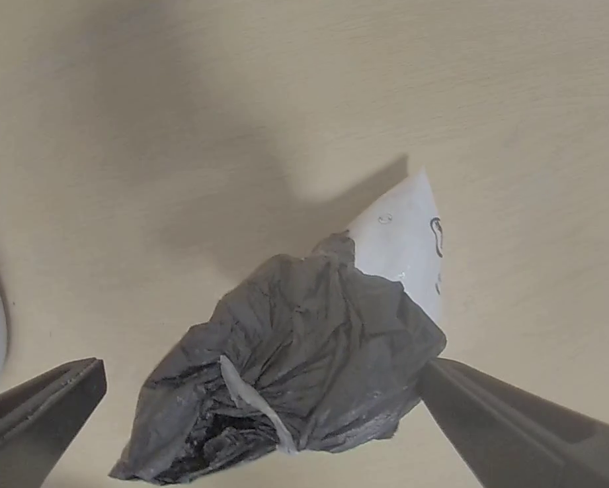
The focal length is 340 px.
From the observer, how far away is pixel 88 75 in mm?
214

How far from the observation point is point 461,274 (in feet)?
0.846

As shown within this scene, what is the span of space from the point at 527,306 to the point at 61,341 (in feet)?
1.301

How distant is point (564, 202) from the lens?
25.6cm

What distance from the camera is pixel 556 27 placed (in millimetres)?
231

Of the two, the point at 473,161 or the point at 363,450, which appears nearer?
the point at 473,161

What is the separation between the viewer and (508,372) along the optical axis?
10.97 inches

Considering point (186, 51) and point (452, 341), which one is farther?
point (452, 341)

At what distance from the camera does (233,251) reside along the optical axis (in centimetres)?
24.4

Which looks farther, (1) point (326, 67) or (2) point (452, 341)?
(2) point (452, 341)

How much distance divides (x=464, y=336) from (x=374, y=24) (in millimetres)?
250

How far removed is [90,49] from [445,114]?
0.282 m

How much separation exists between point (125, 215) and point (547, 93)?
354 millimetres

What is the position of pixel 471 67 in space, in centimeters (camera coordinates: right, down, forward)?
(13.2, -13.0, 23.2)

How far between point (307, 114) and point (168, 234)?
133 millimetres

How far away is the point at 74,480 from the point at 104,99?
0.377 meters

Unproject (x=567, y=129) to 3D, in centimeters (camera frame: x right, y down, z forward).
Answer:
(22.6, -8.8, 24.6)

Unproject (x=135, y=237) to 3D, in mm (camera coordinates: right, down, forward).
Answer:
(-125, -3, 238)

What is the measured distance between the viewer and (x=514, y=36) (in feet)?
0.754

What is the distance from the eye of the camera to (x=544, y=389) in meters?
0.286

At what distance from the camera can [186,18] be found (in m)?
0.212
